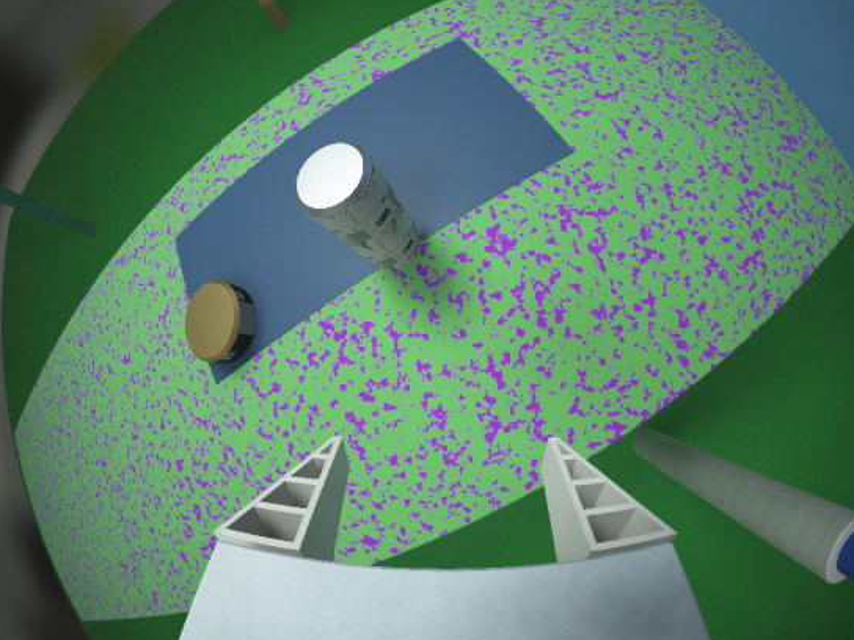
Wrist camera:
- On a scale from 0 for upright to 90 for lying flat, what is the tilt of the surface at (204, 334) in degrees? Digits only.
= 90
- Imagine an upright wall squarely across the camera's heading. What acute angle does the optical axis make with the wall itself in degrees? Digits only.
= 15
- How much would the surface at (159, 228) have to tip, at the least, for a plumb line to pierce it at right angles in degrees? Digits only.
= 0
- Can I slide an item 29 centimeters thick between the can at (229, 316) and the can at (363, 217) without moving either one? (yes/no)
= No
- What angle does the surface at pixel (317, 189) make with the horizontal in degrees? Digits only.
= 0
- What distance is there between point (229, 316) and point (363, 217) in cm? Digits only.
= 20
